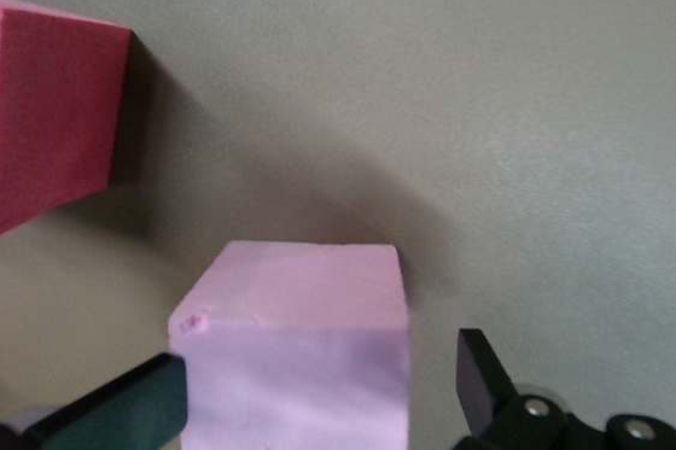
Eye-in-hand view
> Is the pink block seen at [41, 70] less than 0.05 m from the gripper's fingertips? Write 1 for yes and 0 for no.
0
